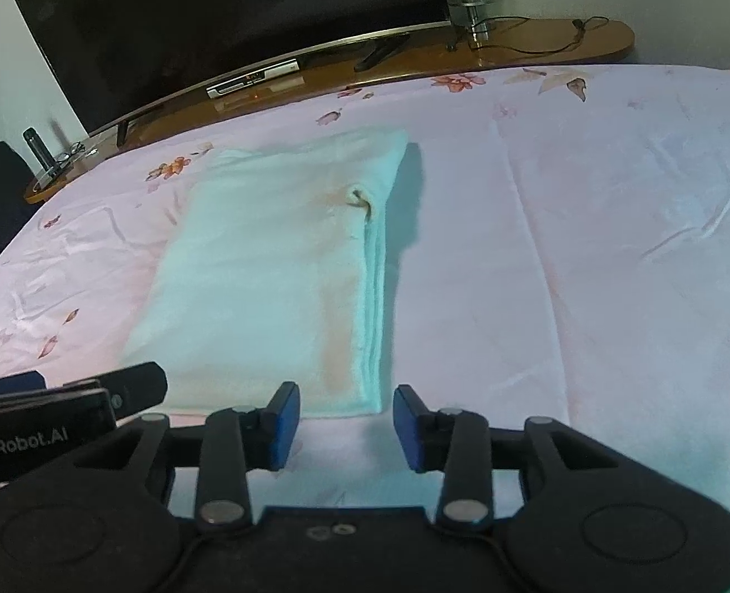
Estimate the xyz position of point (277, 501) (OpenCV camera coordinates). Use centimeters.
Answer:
(-4.2, 10.0, 18.3)

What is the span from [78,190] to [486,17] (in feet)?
3.530

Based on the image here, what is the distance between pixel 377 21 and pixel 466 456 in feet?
3.281

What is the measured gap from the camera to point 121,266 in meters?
0.376

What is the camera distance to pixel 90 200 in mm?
529

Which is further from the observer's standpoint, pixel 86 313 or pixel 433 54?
pixel 433 54

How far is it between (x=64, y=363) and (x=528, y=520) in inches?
15.00

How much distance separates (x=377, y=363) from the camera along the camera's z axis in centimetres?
21.7

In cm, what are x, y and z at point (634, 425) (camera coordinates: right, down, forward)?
(13.0, 6.1, 16.1)

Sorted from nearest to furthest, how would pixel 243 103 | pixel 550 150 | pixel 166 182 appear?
pixel 550 150, pixel 166 182, pixel 243 103

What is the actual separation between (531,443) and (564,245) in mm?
205

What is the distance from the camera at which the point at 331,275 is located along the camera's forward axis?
245mm

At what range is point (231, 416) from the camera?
0.093 metres

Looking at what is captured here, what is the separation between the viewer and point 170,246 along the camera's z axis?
12.01 inches

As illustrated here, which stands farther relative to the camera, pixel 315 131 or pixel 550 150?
pixel 315 131

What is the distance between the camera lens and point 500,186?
1.006 feet

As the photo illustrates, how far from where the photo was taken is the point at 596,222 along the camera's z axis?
256 millimetres

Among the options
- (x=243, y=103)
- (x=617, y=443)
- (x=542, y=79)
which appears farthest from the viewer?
(x=243, y=103)

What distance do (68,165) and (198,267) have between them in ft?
4.671

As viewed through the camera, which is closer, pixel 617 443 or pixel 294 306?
pixel 617 443

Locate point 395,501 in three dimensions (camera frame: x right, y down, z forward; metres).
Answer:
(0.015, 0.092, 0.171)

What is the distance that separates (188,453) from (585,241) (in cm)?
25.9

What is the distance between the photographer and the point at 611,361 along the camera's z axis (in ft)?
0.616
